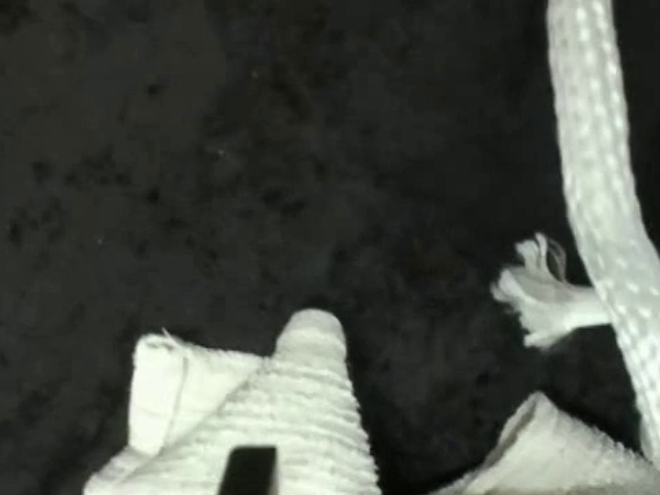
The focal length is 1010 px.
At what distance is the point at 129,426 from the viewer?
12.34 inches

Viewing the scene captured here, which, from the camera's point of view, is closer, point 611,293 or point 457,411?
point 611,293

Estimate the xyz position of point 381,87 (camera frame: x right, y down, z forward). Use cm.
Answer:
(1.4, -4.3, 27.7)

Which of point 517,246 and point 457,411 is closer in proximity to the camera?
point 517,246

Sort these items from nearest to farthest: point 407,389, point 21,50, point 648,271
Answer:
point 648,271 → point 21,50 → point 407,389

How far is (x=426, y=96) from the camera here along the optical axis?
0.911ft

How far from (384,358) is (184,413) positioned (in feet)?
0.208

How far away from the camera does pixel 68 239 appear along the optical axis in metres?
0.295

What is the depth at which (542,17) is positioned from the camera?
27.0 cm

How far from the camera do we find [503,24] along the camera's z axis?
0.271 meters

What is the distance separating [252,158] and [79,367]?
0.282 feet

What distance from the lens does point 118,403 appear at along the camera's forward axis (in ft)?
1.026

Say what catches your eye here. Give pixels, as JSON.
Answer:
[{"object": "white rope", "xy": [591, 105]}]

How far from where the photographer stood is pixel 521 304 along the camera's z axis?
28.6 cm

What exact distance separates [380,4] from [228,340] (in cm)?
10.6

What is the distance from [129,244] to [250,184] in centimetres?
4.0

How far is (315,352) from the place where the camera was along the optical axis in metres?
0.284

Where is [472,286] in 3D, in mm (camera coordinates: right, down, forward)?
(42, 12, 295)
